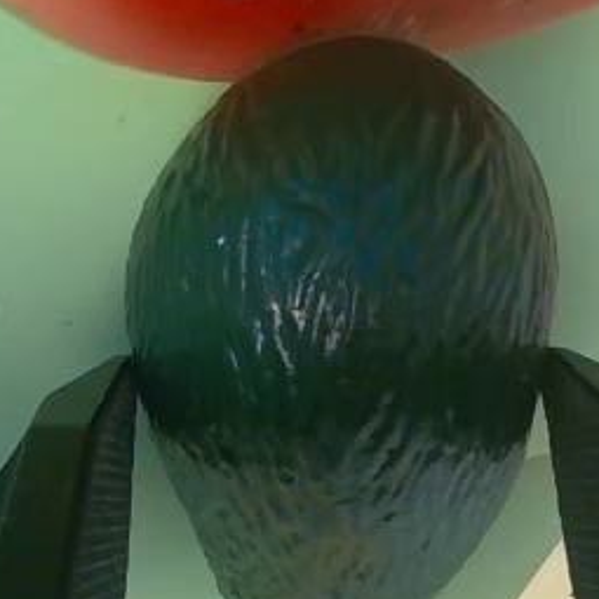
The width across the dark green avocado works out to 55 mm.
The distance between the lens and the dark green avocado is 102 mm.
